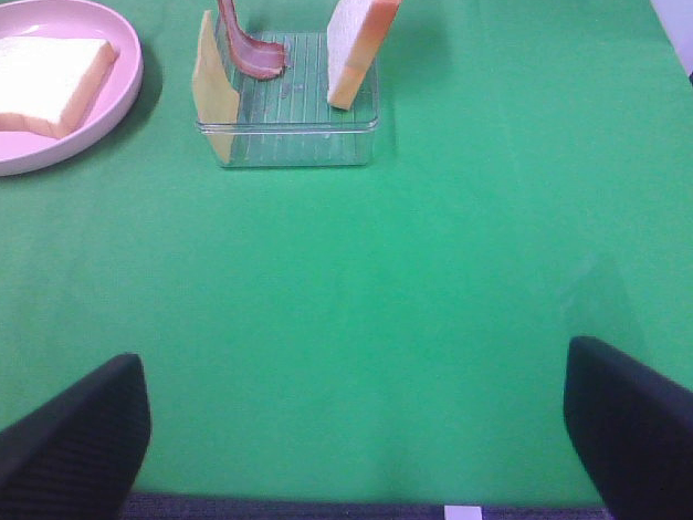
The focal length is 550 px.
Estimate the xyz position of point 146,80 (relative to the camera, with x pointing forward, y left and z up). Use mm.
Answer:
(492, 178, 160)

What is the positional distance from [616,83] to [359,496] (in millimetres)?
399

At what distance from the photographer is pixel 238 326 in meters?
0.363

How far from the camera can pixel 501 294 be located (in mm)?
371

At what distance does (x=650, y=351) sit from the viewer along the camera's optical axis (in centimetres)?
34.7

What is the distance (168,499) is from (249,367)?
0.082 metres

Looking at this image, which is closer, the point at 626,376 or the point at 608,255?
the point at 626,376

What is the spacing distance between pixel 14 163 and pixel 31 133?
48mm

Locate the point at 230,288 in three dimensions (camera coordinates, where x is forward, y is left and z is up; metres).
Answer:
(0.378, 0.079, -0.019)

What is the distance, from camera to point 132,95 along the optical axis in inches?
17.70

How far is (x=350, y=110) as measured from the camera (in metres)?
0.463

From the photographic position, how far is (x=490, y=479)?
31.1 centimetres

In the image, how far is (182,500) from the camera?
310mm

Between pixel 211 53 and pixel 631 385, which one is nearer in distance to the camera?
pixel 631 385

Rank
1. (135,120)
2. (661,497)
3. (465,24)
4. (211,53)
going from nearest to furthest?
1. (661,497)
2. (211,53)
3. (135,120)
4. (465,24)

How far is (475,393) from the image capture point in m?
0.336

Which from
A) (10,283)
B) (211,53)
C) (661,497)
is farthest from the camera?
(211,53)

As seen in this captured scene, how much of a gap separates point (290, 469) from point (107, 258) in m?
0.196

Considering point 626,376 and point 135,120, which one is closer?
point 626,376

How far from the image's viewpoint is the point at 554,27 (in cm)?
52.1

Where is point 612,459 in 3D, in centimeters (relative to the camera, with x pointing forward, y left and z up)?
(10.4, -4.9, -3.7)

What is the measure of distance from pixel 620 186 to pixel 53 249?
0.418 metres

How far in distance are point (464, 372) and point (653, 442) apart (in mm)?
256
